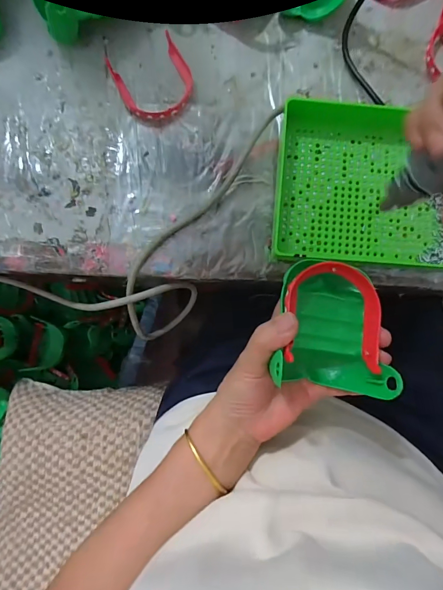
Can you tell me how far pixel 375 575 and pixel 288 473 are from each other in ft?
0.34

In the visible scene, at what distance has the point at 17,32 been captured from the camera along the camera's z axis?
0.33 m

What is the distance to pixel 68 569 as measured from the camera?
26.7cm

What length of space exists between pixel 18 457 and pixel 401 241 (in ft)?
1.78

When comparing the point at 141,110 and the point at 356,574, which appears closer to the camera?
the point at 356,574

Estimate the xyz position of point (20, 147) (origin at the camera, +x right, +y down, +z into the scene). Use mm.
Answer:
(-199, -147, 328)

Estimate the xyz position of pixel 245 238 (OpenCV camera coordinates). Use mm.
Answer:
(24, -57, 332)

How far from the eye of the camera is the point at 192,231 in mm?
330

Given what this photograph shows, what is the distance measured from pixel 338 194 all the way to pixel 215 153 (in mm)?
130

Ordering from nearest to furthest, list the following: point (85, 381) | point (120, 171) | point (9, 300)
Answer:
point (120, 171) < point (9, 300) < point (85, 381)

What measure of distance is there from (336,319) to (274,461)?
0.14 m

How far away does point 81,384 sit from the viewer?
619 millimetres

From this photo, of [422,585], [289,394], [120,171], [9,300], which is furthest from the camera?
[9,300]

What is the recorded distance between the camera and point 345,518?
0.769 feet

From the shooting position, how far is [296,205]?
1.067 ft

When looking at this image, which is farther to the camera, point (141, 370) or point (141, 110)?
point (141, 370)

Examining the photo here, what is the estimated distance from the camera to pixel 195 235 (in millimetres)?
329

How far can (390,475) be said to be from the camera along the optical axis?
0.29 meters

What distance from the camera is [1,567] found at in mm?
459

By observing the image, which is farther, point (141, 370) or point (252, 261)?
point (141, 370)

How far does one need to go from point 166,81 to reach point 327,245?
238 mm

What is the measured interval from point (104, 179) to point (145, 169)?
4.3cm

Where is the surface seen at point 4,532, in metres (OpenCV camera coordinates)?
(-0.307, 0.336, 0.467)
